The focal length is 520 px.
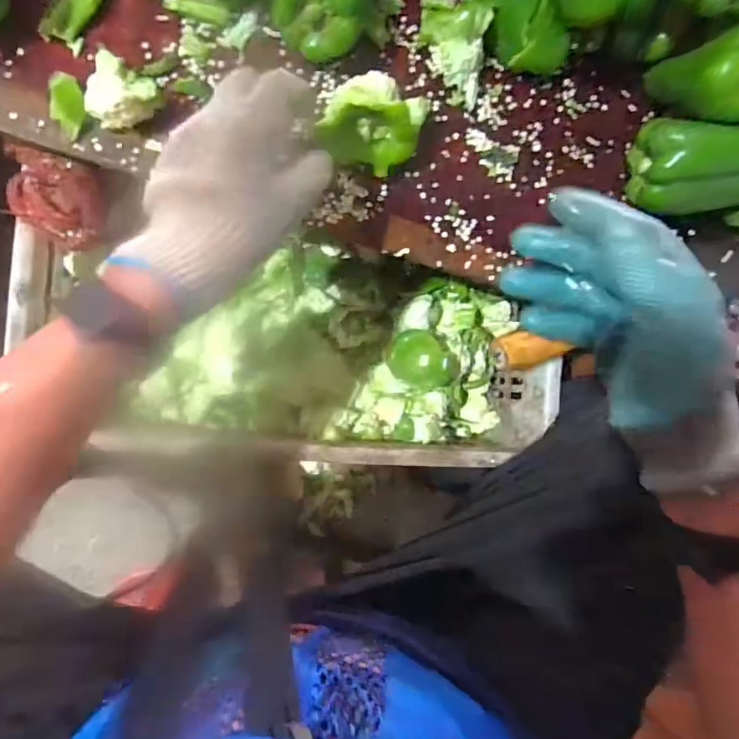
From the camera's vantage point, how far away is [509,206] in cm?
45.0

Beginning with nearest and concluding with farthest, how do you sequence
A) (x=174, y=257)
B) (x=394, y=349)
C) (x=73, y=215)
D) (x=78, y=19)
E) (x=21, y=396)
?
1. (x=21, y=396)
2. (x=174, y=257)
3. (x=78, y=19)
4. (x=73, y=215)
5. (x=394, y=349)

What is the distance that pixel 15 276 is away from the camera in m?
0.409

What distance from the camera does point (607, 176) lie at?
0.476 m

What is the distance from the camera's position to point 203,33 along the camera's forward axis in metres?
0.379

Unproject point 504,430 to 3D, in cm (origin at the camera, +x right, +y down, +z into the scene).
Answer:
(14.7, 7.0, 61.0)

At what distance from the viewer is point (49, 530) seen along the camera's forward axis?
0.662 metres

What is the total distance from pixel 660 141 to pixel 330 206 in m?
0.254

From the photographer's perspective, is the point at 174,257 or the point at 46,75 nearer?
the point at 174,257

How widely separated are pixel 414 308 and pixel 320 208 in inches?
6.97

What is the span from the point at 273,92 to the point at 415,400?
35.8cm

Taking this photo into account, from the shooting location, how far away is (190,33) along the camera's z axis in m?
0.376

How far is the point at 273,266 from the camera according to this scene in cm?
54.2

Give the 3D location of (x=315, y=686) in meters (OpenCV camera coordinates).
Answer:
(-0.035, 0.191, 0.310)

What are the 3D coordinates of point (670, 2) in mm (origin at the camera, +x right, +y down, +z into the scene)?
(198, -247, 376)

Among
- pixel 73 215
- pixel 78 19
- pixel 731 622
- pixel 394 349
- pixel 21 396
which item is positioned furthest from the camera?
pixel 394 349

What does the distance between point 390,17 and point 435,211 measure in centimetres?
15.6

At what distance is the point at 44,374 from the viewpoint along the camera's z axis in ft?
0.738

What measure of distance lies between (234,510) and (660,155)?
444 millimetres

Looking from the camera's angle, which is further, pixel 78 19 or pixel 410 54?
pixel 410 54

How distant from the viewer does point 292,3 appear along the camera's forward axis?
35.4cm

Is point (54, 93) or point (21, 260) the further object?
point (21, 260)

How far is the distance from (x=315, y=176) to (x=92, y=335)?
6.42 inches
